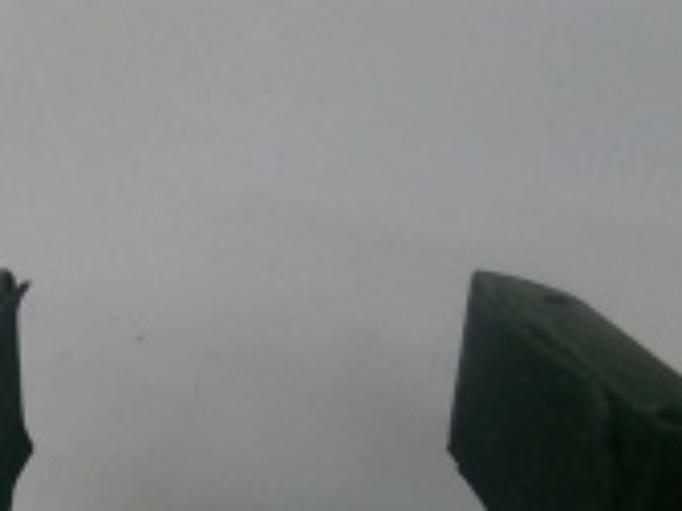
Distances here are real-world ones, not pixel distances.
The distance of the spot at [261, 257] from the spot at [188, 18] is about 7.7 cm.
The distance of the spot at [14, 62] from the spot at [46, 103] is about 2.0 cm.
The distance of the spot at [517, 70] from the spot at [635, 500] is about 13.0 cm.
